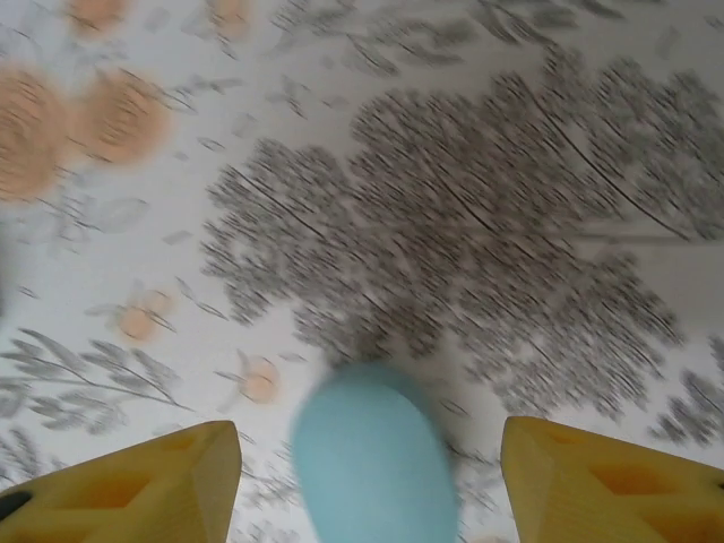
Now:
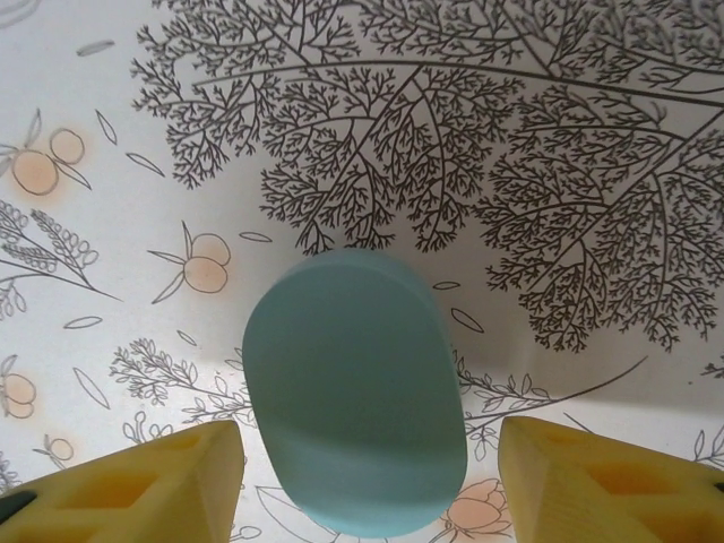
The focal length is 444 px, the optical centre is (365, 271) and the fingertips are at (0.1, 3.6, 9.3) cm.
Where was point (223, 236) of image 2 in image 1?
[269, 359]
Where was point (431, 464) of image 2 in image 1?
[433, 525]
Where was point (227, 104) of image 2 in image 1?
[266, 266]
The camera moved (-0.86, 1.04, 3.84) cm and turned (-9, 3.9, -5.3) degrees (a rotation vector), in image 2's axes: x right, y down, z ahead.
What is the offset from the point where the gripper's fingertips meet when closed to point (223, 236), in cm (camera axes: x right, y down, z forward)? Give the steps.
Match in image 1: (269, 359)
Lens distortion: small
With the camera's turn undone = (269, 359) rotated by (9, -3.9, 5.3) degrees = (234, 279)
Parallax in y = 279 − 236 = 43 px
Pixels from centre = 279 − 271 = 8 px
Depth = (focal length × move down − pixels from centre × move ahead) ÷ parallax = (444 × 1.04 − 8 × 3.84) ÷ 43 = (461.76 − 30.72) ÷ 43 = 431.04 ÷ 43 = 10.0 cm
Right of the camera = (x − centre x) × depth ÷ focal length = (223 − 365) × 10.0 ÷ 444 = -3.2 cm
Down from the camera = (y − centre y) × depth ÷ focal length = (236 − 271) × 10.0 ÷ 444 = -0.8 cm
Offset = (right, down, depth) − fingertips = (-3.2, -0.8, 10.0) − (0.1, 3.6, 9.3) = (-3.3, -4.4, 0.7) cm
Between the fingers? no
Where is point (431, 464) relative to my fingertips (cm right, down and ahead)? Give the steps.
Match in image 1: (433, 525)
Lens distortion: small
With the camera's turn undone = (433, 525) rotated by (9, -3.9, 5.3) degrees = (380, 442)
Parallax in x = 380 − 431 = -51 px
Pixels from centre = 380 − 365 = 15 px
Depth = (focal length × move right − pixels from centre × move ahead) ÷ parallax = (444 × (-0.86) − 15 × 3.84) ÷ (-51) = (-381.84 − 57.6) ÷ (-51) = -439.44 ÷ (-51) = 8.6 cm
Right of the camera = (x − centre x) × depth ÷ focal length = (431 − 365) × 8.6 ÷ 444 = 1.3 cm
Down from the camera = (y − centre y) × depth ÷ focal length = (464 − 271) × 8.6 ÷ 444 = 3.7 cm
Offset = (right, down, depth) − fingertips = (1.3, 3.7, 8.6) − (0.1, 3.6, 9.3) = (1.2, 0.1, -0.7) cm
Between the fingers? yes
